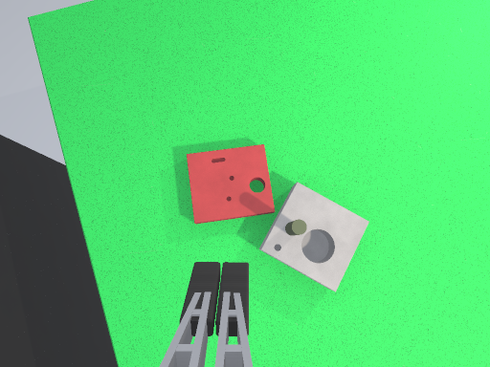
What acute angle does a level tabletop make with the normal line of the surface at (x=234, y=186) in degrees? 90°.
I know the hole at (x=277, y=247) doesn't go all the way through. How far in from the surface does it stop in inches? 0.6in.
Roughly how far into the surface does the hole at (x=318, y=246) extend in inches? 0.9in.
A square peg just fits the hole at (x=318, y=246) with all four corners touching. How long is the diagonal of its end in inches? 1.6in.
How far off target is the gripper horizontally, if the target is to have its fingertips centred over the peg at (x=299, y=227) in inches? 3.2in.
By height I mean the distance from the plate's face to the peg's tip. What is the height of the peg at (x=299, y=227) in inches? 1.7in.
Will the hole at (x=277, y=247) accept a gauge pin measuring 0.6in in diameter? No.
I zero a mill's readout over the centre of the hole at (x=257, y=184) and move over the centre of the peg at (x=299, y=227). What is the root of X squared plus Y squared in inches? 2.6in.
